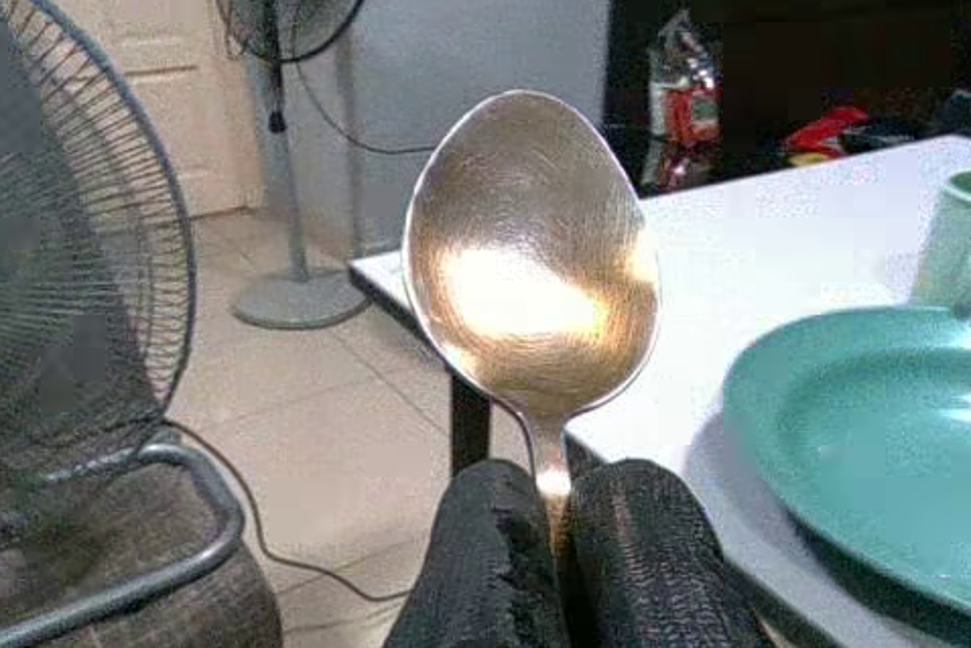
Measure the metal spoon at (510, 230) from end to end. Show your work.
Physical size ≈ 4.8 cm
Edges: (445, 137), (620, 388)
Size in the image = √((620 - 445)² + (388 - 137)²) = 306 px
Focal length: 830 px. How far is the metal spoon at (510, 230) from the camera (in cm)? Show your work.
Depth = focal length × physical size / size in the image = 830 × 4.8 / 306 = 13.0 cm
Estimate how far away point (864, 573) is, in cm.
28.4
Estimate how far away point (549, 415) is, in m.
0.122
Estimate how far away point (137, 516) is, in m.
0.729
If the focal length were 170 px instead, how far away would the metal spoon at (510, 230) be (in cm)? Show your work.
Depth = focal length × physical size / size in the image = 170 × 4.8 / 306 = 2.7 cm
